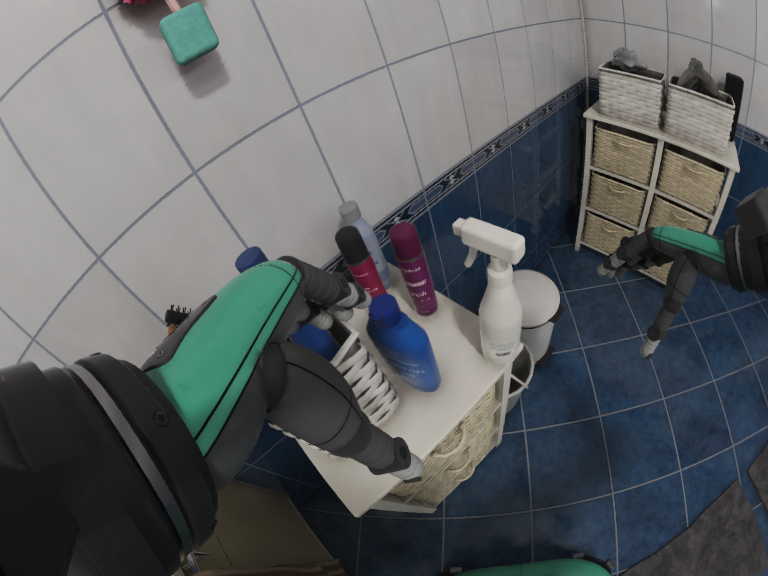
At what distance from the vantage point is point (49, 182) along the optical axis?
24.0cm

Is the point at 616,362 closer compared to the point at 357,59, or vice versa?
the point at 357,59

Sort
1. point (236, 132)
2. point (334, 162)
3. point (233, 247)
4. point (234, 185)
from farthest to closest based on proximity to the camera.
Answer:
1. point (334, 162)
2. point (233, 247)
3. point (234, 185)
4. point (236, 132)

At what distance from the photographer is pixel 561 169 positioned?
3.995 feet

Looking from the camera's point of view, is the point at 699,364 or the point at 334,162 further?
the point at 699,364

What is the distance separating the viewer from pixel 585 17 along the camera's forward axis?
83.2 centimetres

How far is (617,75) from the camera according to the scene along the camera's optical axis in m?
0.718

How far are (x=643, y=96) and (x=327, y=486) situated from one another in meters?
1.854

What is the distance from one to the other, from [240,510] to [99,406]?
849mm

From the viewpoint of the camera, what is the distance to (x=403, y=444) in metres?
0.142

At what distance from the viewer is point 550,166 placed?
3.696ft

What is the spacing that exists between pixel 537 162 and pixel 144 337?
50.71 inches

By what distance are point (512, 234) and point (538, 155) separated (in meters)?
0.961

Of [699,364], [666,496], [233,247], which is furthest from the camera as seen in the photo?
[699,364]

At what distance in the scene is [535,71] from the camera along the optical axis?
0.798 meters

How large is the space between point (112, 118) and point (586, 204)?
161.2cm

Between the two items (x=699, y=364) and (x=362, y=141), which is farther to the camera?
(x=699, y=364)

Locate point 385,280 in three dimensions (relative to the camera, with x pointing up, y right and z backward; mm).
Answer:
(15, 3, -619)

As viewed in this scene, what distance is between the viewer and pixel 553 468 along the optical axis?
86.3 centimetres

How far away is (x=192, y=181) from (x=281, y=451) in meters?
0.758

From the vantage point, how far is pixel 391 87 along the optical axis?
53.6 centimetres

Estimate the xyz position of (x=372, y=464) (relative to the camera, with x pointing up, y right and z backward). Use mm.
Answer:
(-79, -5, -127)

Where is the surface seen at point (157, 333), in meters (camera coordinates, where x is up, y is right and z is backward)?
(-0.079, -0.393, -0.450)
